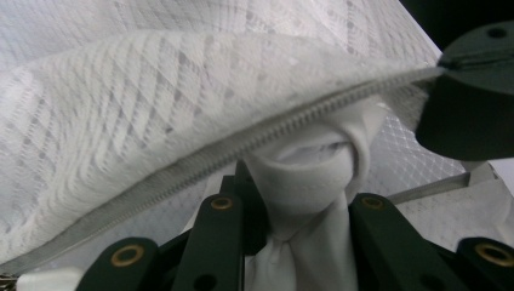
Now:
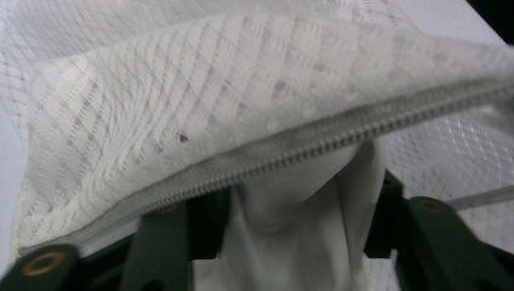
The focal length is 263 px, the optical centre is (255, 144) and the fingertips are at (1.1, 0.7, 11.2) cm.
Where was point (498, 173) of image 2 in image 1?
[430, 168]
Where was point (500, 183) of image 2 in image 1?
[430, 177]
